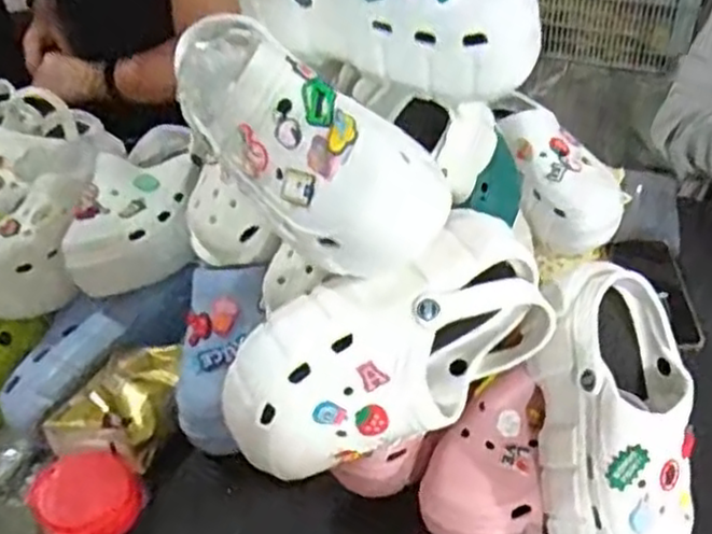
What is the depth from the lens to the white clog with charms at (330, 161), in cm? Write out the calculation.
Edges: (180, 38), (424, 252)
Actual size across the view: about 23.1 cm
Apparent size = sqrt((424 - 180)^2 + (252 - 38)^2) = 325 px
Focal length: about 770 px
Distance from the camera = focal length * actual size / apparent size = 770 * 23.1 / 325 = 54.7 cm
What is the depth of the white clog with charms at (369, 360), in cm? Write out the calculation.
Edges: (232, 438), (537, 268)
Actual size across the view: about 27.5 cm
Apparent size = sqrt((537 - 232)^2 + (438 - 268)^2) = 349 px
Distance from the camera = focal length * actual size / apparent size = 770 * 27.5 / 349 = 60.7 cm
